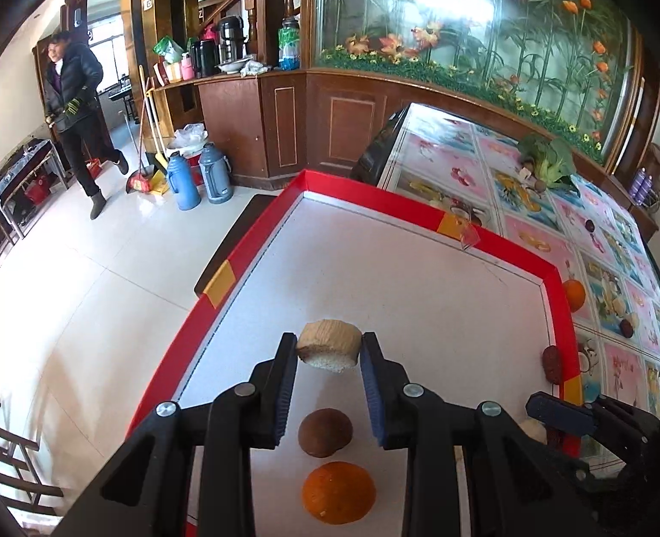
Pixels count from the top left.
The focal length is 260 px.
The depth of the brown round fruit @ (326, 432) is 10 cm.
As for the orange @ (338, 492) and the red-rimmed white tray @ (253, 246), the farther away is the red-rimmed white tray.
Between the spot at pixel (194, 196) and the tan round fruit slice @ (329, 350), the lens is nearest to the tan round fruit slice @ (329, 350).
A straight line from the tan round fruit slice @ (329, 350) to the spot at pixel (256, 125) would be 140 cm long.
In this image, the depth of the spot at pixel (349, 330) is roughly 11 cm.
